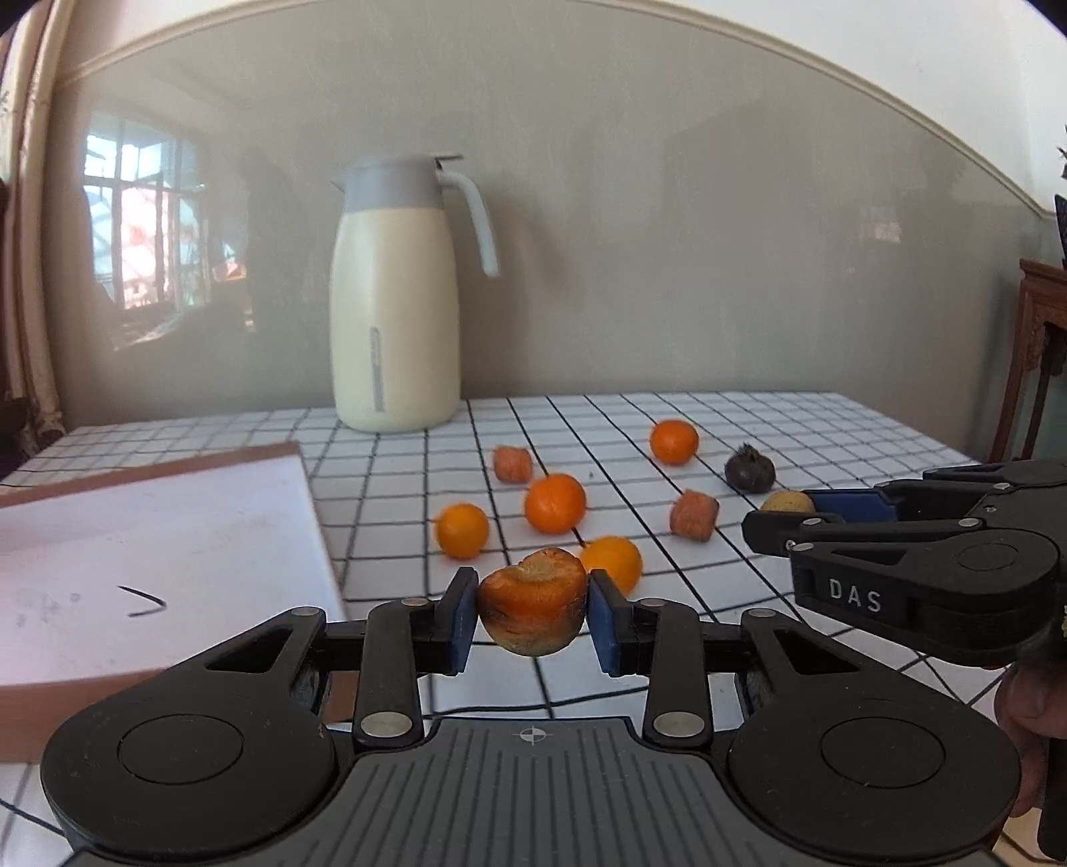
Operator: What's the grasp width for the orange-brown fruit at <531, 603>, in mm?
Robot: About 32 millimeters
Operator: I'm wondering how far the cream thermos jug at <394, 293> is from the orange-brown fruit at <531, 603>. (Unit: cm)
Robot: About 38.2 centimeters
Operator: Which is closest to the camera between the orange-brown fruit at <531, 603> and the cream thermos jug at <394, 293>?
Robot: The orange-brown fruit
